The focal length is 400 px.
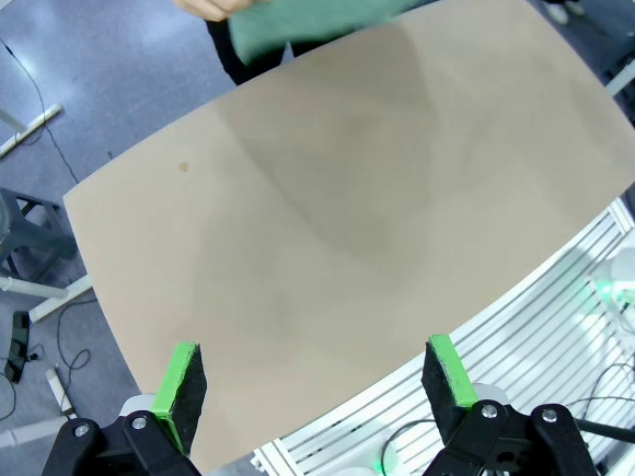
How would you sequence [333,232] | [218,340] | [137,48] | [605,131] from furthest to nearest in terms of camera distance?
[137,48] → [605,131] → [333,232] → [218,340]

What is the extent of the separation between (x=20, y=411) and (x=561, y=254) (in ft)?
7.23

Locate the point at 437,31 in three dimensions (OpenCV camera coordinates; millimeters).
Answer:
(267, -460, 774)

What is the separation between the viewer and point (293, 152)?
2.311ft

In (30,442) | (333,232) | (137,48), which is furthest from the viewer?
(137,48)

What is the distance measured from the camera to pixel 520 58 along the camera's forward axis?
75.9 centimetres

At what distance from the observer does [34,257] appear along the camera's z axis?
1.54 m

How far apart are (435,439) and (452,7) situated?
0.96m

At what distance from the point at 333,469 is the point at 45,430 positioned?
3.986 ft

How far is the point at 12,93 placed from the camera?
178.4 centimetres

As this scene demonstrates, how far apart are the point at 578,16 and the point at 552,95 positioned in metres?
2.04

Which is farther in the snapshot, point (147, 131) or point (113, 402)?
point (147, 131)

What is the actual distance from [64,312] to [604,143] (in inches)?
79.73

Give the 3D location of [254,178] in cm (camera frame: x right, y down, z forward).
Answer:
(-11.1, -10.5, 69.3)

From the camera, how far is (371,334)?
62.7 cm

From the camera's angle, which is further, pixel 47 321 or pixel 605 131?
pixel 47 321

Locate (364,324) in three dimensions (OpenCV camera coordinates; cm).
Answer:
(7.6, 14.0, 63.2)

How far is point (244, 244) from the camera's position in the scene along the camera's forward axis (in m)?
0.67

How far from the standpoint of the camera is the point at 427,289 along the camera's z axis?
643 mm

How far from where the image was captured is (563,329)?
2.470 ft

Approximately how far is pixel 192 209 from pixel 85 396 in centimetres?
130.6

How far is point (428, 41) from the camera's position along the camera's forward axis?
0.77 metres
